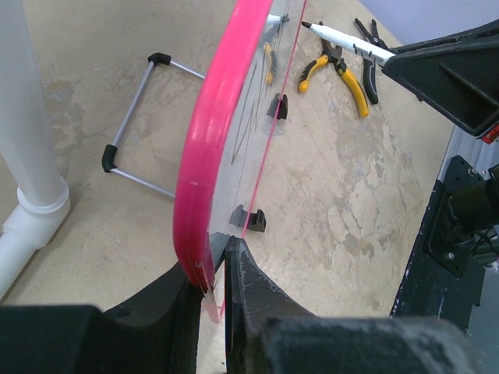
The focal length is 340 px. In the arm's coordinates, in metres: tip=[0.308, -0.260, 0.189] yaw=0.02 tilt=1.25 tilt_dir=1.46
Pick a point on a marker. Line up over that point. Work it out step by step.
Marker: at (357, 46)
Going straight down, the gripper lands at: (156, 285)
Offset right in the image ≈ 0.099 m
Offset up in the image ≈ 0.150 m
Image right, in the arm's axes = (cos(yaw), sin(yaw)) = (cos(0.02), sin(0.02)) = (1.000, 0.020)
Image up, in the arm's axes = (-sin(yaw), cos(yaw)) = (-0.020, 1.000)
Move = offset right · image right + offset up · image up = 0.099 · (1.000, 0.020) + 0.150 · (-0.020, 1.000) = (0.096, 0.152) m
Goal = tip + move = (0.308, -0.260) + (0.096, 0.152) = (0.404, -0.108) m
Length of the move = √(0.096² + 0.152²) = 0.180 m
Lined up before the move (within 0.02 m)? 0.180 ≥ 0.02, so no
